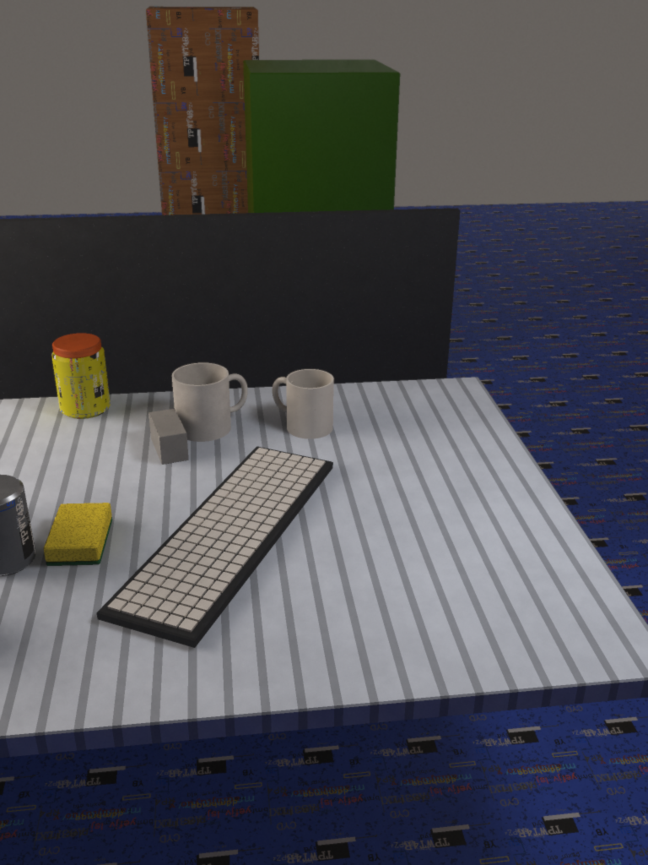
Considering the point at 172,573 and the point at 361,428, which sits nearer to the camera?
the point at 172,573

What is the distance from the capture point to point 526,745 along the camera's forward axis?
1.777m

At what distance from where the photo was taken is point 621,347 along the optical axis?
11.984 ft

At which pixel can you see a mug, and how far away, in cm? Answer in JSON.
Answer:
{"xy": [307, 403], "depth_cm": 139.7}

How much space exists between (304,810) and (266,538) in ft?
2.448

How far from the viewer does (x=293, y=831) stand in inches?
62.80

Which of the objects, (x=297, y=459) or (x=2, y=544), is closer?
(x=2, y=544)

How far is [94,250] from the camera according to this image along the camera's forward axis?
169.1 cm

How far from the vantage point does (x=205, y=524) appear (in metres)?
1.177

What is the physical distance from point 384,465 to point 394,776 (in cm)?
71.6

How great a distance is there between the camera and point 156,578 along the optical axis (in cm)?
107.2

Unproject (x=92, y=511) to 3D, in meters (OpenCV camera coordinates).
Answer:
(-0.314, 0.107, 1.180)

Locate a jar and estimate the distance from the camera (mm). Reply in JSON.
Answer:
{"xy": [80, 376], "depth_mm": 1441}

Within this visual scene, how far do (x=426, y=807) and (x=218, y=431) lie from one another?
82.8 centimetres

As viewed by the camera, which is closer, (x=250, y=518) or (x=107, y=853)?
(x=250, y=518)

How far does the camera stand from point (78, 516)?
46.03 inches

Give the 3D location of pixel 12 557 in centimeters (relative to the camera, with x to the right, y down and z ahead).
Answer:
(-39.0, 15.6, 108.9)

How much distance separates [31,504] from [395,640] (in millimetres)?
573

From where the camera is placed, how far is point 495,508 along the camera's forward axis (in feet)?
4.090
